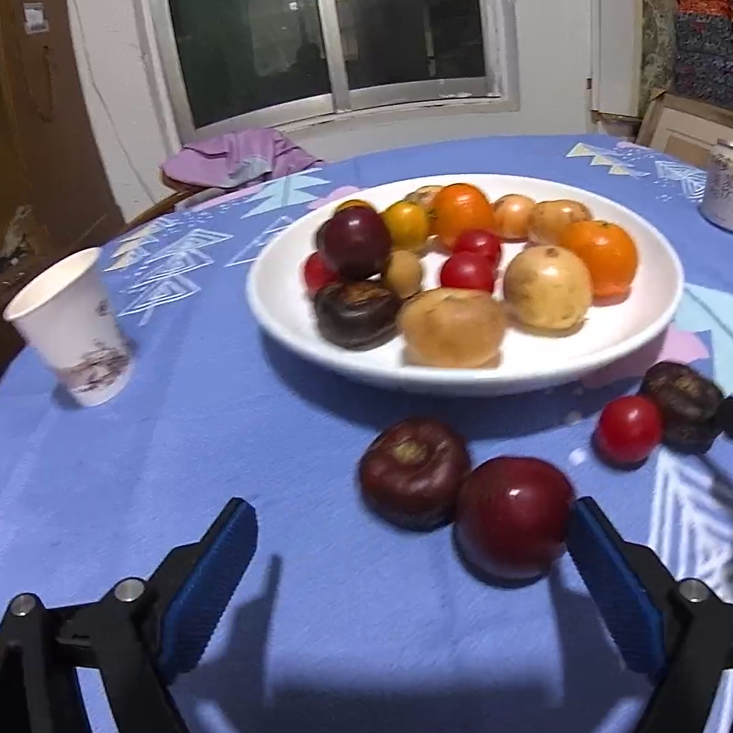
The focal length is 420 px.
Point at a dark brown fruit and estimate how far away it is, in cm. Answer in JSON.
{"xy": [413, 470], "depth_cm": 14.3}
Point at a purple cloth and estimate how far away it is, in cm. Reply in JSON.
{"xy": [245, 158], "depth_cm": 87.3}
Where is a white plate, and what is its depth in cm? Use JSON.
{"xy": [280, 291], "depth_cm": 23.8}
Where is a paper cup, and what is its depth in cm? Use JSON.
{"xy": [63, 315], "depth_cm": 17.2}
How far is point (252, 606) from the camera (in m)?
0.128
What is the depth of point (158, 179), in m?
1.059
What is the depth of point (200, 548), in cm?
8.3
